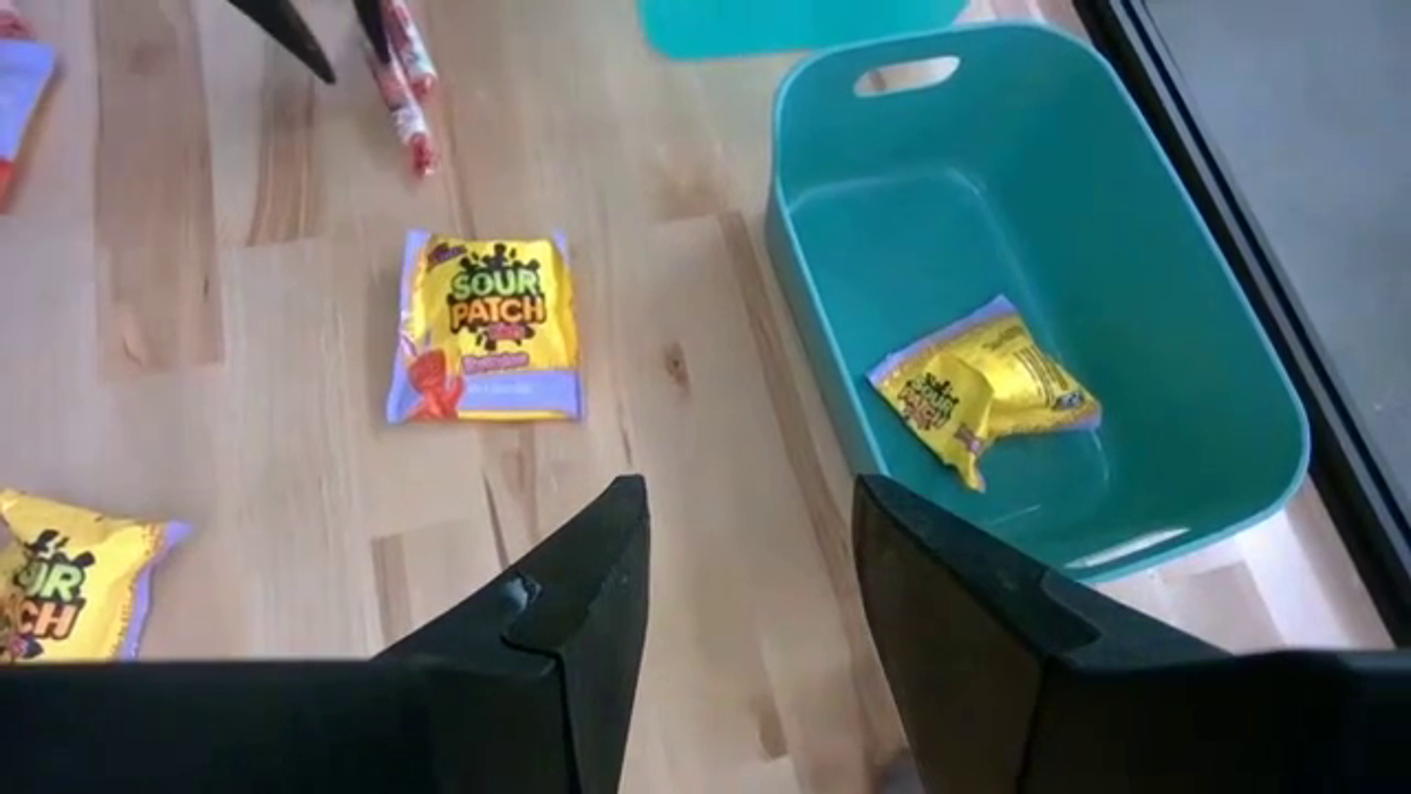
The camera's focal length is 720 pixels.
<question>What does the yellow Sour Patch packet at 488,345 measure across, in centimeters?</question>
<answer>6.7 cm</answer>
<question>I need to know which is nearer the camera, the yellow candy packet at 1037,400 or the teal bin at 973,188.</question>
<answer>the yellow candy packet</answer>
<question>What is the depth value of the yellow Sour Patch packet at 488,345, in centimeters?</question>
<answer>27.6 cm</answer>
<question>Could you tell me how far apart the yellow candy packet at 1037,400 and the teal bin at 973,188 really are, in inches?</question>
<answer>4.7 in</answer>
